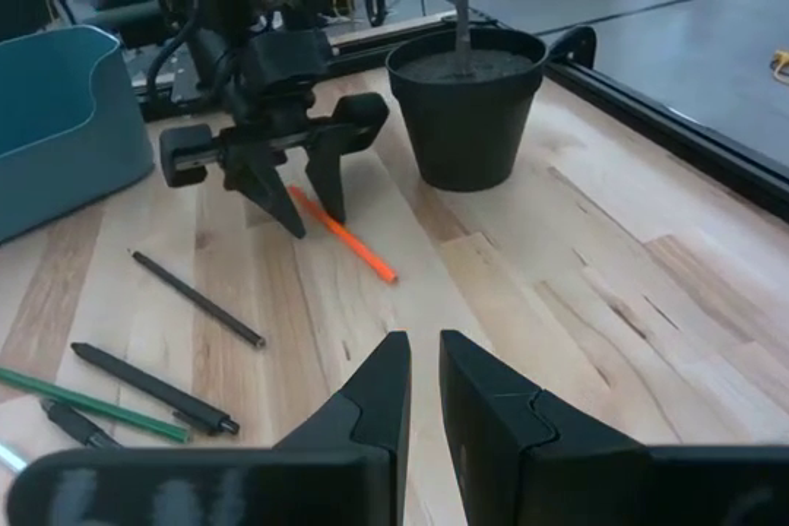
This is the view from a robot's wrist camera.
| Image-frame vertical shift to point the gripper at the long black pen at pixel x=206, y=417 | down |
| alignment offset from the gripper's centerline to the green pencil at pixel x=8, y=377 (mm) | left: 246, then down: 116 |
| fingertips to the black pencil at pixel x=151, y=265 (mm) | 320 |
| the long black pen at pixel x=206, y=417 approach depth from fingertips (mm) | 115 |
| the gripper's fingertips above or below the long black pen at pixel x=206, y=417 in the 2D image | above |
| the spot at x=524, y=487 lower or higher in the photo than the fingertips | lower |
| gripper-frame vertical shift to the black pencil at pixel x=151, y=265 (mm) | down: 73 |
